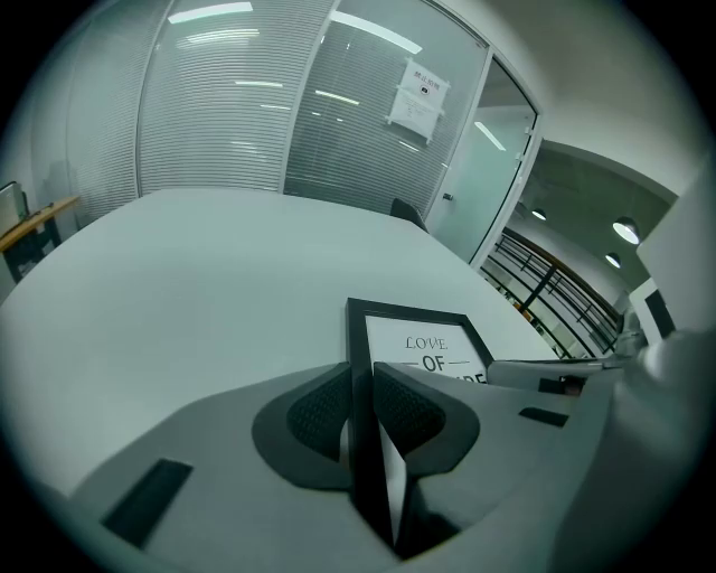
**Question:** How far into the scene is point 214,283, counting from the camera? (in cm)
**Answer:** 15.0 centimetres

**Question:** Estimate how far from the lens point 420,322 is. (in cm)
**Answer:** 15.4 centimetres

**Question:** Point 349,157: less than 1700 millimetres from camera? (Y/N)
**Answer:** Y

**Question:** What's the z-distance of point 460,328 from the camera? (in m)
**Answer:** 0.161 metres

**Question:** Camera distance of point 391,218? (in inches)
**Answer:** 25.4 inches

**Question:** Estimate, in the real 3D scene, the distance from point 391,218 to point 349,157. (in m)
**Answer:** 0.688 metres

